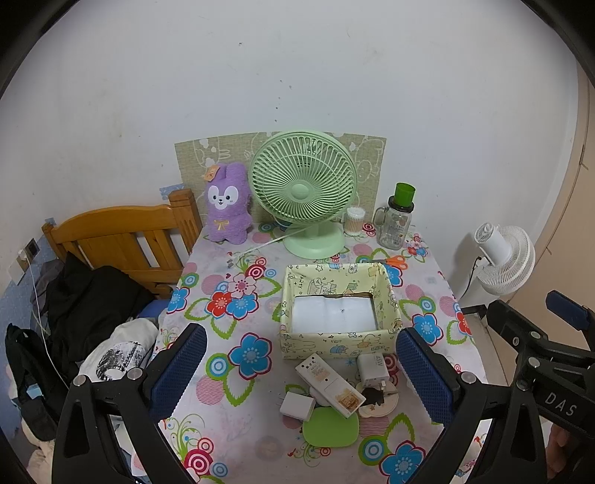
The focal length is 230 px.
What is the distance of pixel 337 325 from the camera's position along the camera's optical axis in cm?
44.9

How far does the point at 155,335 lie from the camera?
0.604 meters

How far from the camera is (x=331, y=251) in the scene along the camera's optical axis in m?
0.616

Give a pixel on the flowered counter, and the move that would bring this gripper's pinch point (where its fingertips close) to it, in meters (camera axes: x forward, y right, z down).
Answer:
[208, 298], offset (0.375, -0.215, 0.056)

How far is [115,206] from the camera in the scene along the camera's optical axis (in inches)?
24.80

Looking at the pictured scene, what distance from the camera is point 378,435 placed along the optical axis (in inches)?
11.27

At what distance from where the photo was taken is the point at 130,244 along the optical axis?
72.3 cm

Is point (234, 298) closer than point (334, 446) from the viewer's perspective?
No

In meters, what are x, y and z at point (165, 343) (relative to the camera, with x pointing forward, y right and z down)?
(0.407, -0.289, 0.180)

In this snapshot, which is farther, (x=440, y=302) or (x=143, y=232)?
(x=143, y=232)

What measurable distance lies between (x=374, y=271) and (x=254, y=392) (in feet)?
1.081

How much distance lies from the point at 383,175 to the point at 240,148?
0.429 m

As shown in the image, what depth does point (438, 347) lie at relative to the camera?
1.320 feet

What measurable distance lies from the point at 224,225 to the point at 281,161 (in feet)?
0.959

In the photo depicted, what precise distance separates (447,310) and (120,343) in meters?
0.932

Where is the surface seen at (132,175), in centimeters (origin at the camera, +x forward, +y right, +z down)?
(57.1, -55.6, -28.2)

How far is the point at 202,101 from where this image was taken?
1.502 ft

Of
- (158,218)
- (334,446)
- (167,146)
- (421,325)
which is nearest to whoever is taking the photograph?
(334,446)
